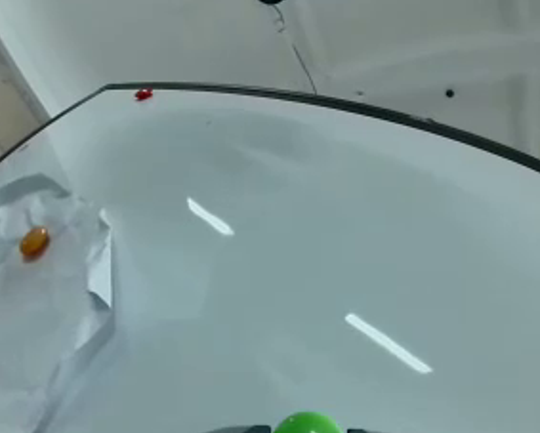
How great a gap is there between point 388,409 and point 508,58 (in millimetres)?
2307

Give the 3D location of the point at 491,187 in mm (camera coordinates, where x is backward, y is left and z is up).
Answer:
(-194, -173, 31)

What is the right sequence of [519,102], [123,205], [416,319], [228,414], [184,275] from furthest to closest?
1. [519,102]
2. [123,205]
3. [184,275]
4. [416,319]
5. [228,414]

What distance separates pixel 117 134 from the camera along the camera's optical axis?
357 mm

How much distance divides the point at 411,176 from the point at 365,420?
7.09 inches

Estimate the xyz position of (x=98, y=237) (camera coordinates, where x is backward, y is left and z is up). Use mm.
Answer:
(-198, 125, -11)

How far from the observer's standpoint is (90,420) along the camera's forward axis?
0.107 metres

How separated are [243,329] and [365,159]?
0.170m

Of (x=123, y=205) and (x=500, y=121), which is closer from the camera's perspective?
(x=123, y=205)

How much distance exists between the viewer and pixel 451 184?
20.0 cm

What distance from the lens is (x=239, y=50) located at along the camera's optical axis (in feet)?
7.149

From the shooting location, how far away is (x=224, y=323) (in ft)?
0.455

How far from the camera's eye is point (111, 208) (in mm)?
234

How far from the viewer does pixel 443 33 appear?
1.656 metres

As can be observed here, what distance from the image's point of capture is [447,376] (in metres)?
0.100

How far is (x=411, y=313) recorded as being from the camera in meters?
0.127

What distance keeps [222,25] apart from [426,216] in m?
2.523

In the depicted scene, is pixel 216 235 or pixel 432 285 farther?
pixel 216 235

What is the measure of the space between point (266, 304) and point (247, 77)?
2431 millimetres

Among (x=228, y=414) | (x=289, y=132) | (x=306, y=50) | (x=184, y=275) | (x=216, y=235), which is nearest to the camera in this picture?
(x=228, y=414)

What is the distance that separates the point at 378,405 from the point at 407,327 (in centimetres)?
4.2

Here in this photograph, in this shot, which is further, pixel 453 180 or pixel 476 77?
pixel 476 77

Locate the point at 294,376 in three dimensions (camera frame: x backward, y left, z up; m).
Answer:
(-0.113, -0.010, -0.070)
